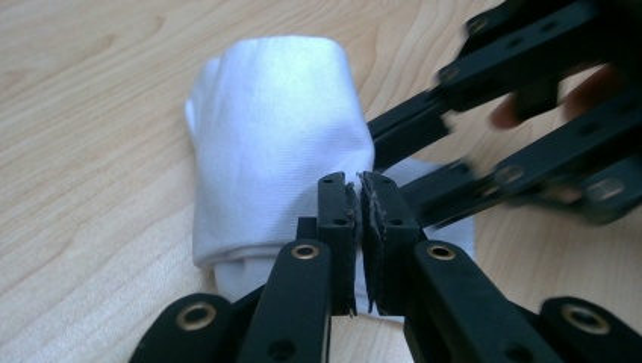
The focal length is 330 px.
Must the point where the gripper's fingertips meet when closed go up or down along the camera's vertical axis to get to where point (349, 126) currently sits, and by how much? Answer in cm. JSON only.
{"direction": "up", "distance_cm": 2.4}

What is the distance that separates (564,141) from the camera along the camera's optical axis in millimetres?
92

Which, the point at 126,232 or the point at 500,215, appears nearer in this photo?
the point at 126,232

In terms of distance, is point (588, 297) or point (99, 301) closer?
point (99, 301)

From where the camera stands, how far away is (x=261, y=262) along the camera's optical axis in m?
0.094

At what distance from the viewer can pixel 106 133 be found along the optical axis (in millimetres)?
153

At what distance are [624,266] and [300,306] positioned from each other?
0.200 metres

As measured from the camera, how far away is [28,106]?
5.99 inches

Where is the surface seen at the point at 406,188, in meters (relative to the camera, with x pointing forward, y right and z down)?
(0.114, 0.029, 0.002)

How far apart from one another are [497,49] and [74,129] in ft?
0.590

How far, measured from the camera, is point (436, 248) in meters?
0.068

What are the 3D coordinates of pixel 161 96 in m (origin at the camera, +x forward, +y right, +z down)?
(0.172, -0.084, -0.045)

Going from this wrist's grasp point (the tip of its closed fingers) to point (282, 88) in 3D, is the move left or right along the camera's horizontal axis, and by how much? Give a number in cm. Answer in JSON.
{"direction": "left", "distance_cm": 2.1}

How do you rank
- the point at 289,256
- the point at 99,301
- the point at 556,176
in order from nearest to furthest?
the point at 289,256, the point at 556,176, the point at 99,301

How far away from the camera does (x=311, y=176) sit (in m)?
0.097

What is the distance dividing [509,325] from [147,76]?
19.5cm

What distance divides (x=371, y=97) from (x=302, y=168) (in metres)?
0.127

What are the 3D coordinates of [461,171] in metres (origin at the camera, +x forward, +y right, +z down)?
(0.105, 0.045, -0.003)

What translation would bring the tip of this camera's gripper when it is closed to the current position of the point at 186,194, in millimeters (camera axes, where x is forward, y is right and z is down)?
(31, -69, -2)

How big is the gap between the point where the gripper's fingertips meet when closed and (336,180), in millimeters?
24

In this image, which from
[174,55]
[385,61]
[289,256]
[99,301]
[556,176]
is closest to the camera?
[289,256]

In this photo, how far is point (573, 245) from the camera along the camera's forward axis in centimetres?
17.3

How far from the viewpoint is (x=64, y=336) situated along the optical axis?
0.353 ft

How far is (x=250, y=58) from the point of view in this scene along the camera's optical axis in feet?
0.352

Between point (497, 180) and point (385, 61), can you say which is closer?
point (497, 180)

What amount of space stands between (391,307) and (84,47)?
20.7 centimetres

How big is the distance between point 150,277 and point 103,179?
50 millimetres
